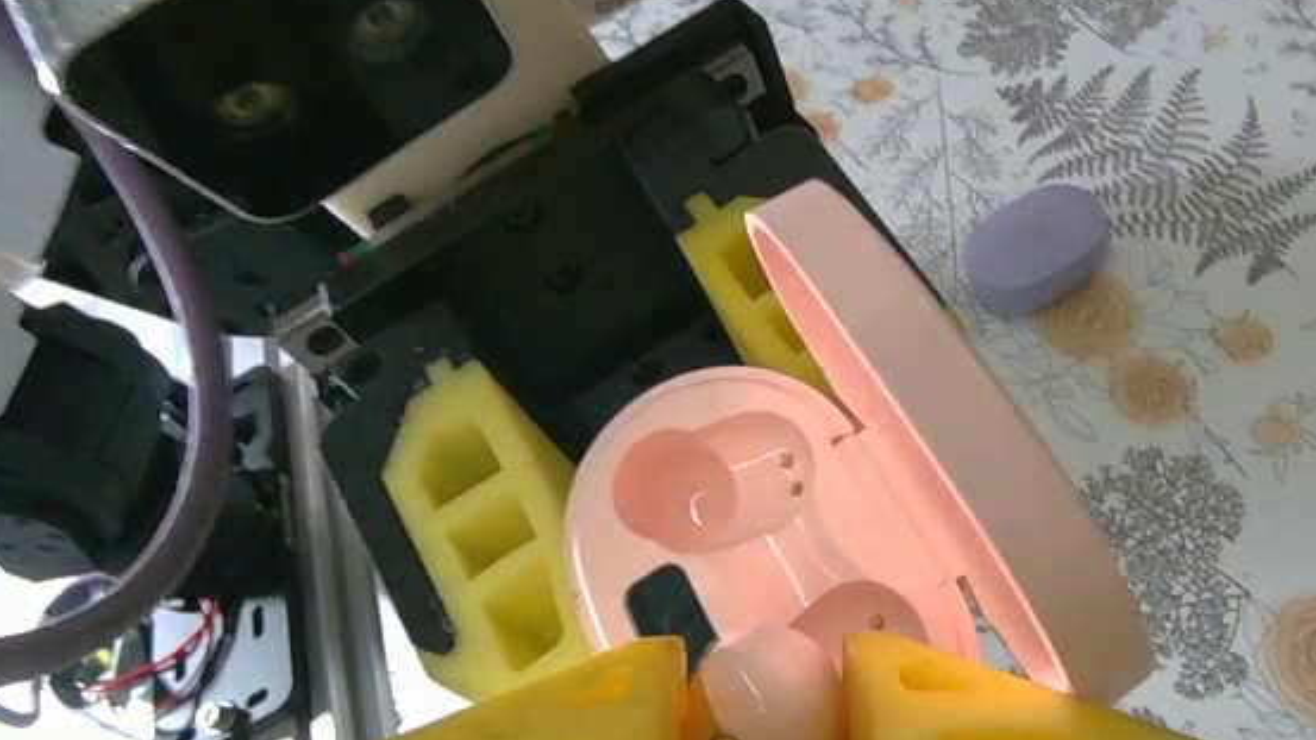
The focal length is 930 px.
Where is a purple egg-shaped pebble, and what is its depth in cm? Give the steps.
Location: (1036, 248)
Edges: (968, 287), (1104, 213)
Span in pixels = sqrt((1104 - 968)**2 + (287 - 213)**2) = 155 px
True span ~ 6.0 cm
Distance = focal length * true span / span in pixels = 930 * 6.0 / 155 = 36.0 cm
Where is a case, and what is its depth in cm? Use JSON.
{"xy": [700, 472], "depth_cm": 11.6}
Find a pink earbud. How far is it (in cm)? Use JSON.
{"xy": [753, 738], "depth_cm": 8.2}
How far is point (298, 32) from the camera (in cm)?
9.7
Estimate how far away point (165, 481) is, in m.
0.376
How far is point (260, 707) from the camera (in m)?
0.383
